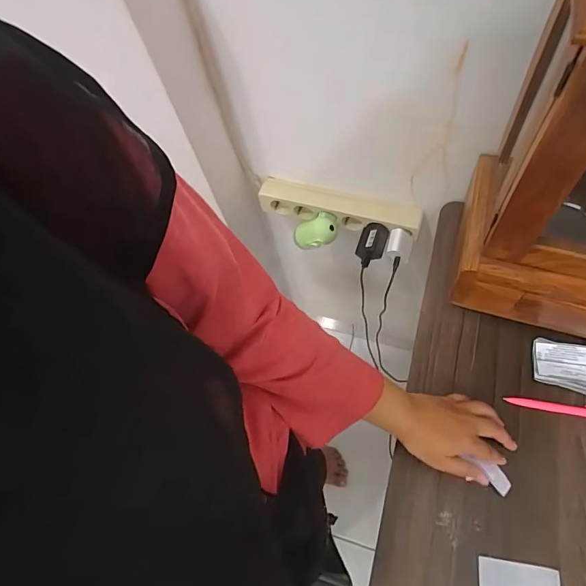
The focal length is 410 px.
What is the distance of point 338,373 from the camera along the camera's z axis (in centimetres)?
37.7

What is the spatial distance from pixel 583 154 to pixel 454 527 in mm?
384

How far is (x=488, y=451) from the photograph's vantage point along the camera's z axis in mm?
435

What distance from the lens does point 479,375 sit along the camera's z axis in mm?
497

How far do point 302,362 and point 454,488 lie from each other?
9.41 inches

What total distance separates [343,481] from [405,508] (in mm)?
751

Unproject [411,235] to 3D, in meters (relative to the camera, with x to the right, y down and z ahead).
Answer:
(0.205, -0.102, 0.669)

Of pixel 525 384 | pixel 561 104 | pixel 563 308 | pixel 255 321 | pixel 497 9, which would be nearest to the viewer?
pixel 561 104

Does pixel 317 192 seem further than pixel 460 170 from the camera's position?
Yes

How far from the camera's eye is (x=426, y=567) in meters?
0.432

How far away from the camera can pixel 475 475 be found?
1.382 feet

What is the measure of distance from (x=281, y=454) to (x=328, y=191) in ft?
1.515

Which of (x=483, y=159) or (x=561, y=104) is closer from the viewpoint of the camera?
(x=561, y=104)

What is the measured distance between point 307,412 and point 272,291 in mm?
130

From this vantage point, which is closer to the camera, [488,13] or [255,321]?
[255,321]

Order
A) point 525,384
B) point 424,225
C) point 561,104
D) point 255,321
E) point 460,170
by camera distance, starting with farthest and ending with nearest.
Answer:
point 424,225 > point 460,170 > point 525,384 > point 255,321 > point 561,104

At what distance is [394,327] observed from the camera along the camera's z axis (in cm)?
114.9

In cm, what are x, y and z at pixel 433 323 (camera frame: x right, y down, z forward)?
(18.4, 3.6, 51.8)

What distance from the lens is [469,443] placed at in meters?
0.422

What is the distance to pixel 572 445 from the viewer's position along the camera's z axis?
17.80 inches

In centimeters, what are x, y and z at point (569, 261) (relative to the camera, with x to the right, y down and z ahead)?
(28.2, -3.3, 38.4)

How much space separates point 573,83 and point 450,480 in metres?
0.400

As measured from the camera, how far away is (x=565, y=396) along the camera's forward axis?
1.525 ft
